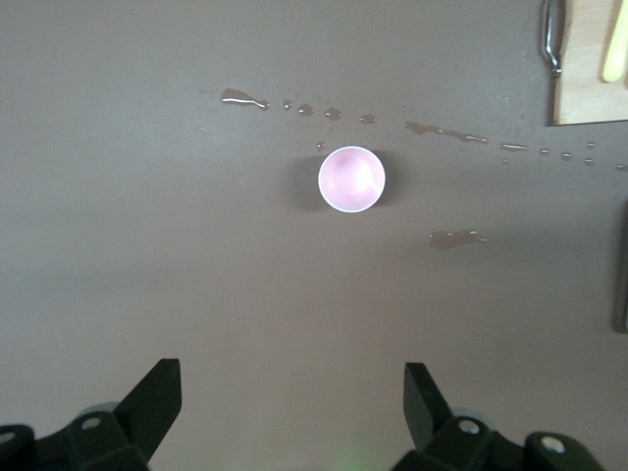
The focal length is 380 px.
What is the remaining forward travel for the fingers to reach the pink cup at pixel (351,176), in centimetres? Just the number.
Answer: 34.1
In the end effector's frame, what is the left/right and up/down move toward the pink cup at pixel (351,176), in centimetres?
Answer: right 5.5, up 11.5
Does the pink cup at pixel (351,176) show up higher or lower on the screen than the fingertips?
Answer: higher
